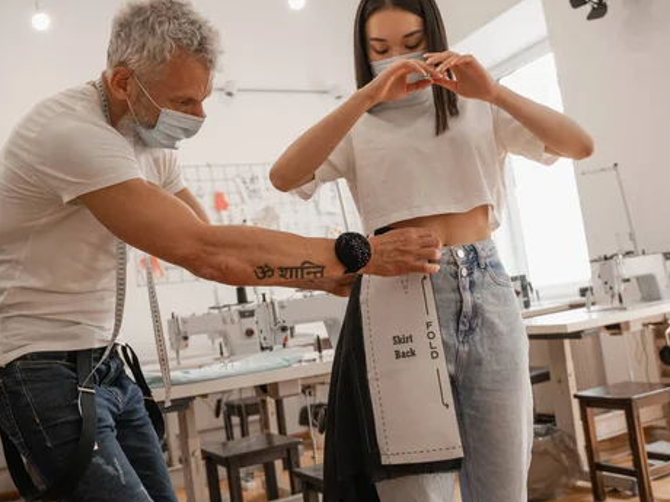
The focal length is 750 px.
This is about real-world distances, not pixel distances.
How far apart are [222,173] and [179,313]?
1.17m

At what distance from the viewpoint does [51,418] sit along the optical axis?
1.21 metres

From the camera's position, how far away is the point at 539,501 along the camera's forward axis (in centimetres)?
347

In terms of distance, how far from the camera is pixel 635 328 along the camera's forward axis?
3.74m

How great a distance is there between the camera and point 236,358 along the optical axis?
3.21 meters

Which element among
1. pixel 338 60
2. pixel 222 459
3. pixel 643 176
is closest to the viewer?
pixel 222 459

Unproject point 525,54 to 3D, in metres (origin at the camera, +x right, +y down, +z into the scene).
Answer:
(1.47, -1.53, 5.89)

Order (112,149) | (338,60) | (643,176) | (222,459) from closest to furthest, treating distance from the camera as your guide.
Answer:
(112,149) < (222,459) < (643,176) < (338,60)

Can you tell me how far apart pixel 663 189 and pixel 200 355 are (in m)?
3.05

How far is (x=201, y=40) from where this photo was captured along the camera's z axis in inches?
53.4

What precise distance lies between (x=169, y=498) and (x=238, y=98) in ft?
16.6

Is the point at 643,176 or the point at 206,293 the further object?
the point at 206,293

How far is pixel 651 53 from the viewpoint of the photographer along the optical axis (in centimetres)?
426

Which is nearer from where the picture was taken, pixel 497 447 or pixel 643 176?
pixel 497 447

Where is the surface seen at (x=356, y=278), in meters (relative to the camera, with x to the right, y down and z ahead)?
(0.04, 0.06, 1.58)

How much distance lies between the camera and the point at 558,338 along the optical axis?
11.8 ft

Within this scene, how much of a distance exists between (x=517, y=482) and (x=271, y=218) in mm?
2588

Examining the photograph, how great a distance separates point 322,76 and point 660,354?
3895mm

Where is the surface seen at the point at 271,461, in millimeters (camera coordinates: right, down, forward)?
(-265, 881, 3142)

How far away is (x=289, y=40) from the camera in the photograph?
6509mm

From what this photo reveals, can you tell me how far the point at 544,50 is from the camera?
18.6 feet

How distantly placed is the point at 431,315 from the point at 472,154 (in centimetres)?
34

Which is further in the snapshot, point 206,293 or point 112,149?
point 206,293
